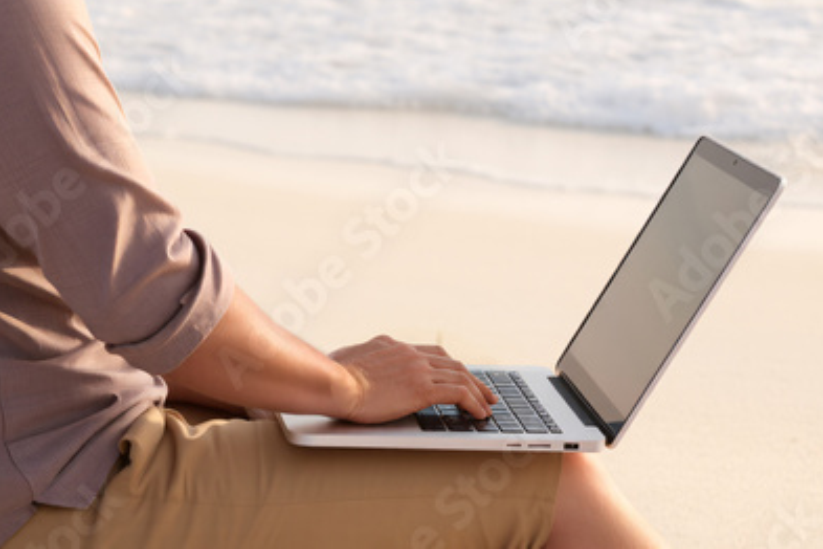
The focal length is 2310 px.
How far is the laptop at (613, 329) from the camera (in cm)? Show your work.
Edges: (300, 447), (741, 155)
Real size ≈ 39.7 cm
Size in the image = √((741 - 300)² + (447 - 155)²) = 529 px
Distance = focal length × real size / size in the image = 2310 × 39.7 / 529 = 173.4 cm
